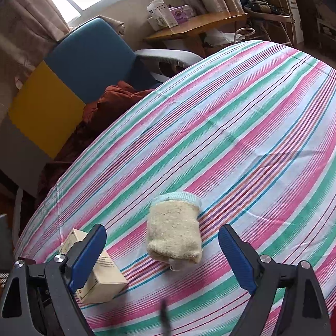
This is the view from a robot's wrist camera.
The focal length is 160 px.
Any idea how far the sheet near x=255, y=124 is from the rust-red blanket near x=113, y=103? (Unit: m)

0.327 m.

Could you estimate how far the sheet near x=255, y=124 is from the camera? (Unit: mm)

185 mm.

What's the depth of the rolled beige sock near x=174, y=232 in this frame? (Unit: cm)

13.9 cm.

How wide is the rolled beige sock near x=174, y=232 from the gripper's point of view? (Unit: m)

0.052 m.

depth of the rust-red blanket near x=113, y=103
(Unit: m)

0.356 m.

